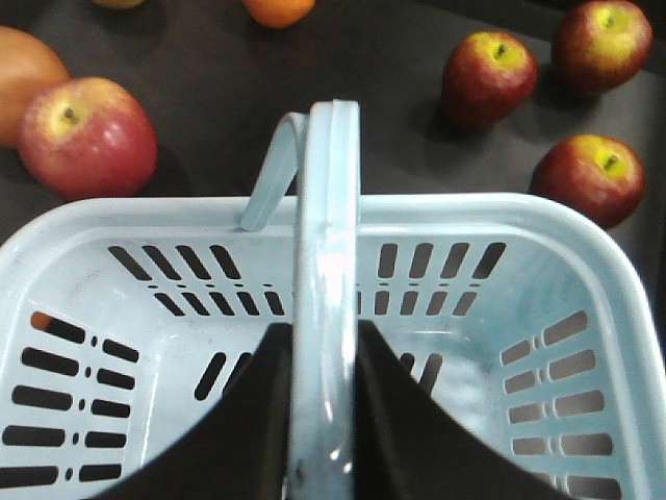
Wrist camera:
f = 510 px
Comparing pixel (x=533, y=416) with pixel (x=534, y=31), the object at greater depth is pixel (x=534, y=31).
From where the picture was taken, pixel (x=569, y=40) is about forty-four centimetres away.
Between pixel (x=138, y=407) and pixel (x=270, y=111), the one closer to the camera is pixel (x=138, y=407).
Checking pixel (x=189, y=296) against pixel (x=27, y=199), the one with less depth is pixel (x=189, y=296).
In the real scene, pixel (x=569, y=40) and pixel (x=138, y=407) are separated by forty-three centimetres, point to point.
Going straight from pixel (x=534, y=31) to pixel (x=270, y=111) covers twenty-eight centimetres.
